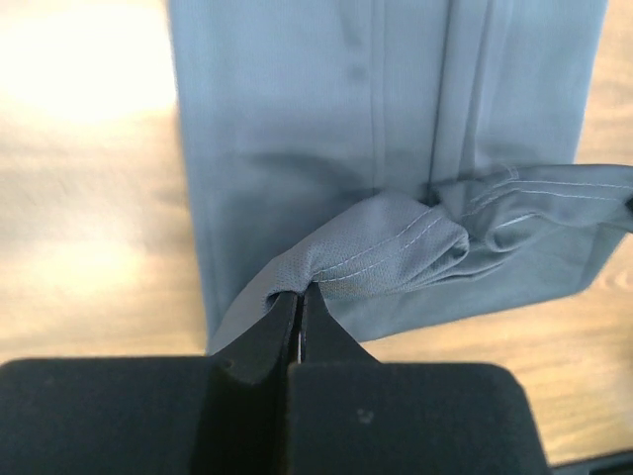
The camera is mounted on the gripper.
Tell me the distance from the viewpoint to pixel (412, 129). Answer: 218 mm
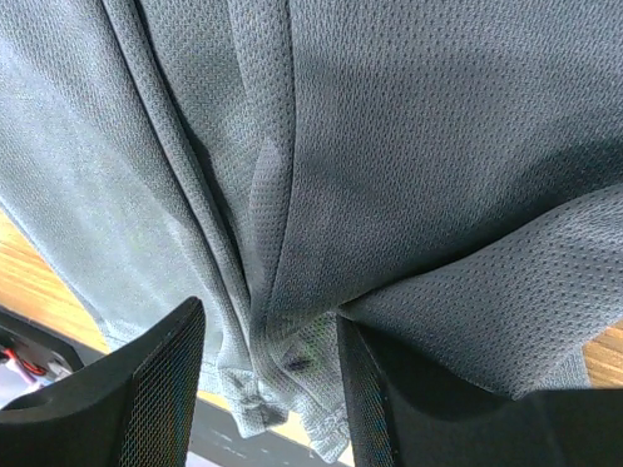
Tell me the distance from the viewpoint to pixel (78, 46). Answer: 112 mm
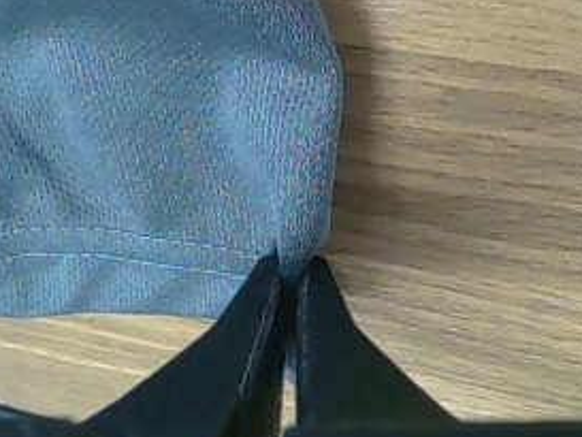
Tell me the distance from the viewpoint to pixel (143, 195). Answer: 155 mm
